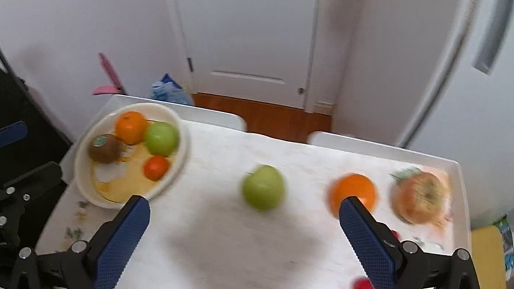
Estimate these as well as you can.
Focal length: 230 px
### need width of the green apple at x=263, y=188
approx. 2.0in

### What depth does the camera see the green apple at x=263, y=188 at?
approx. 9.8in

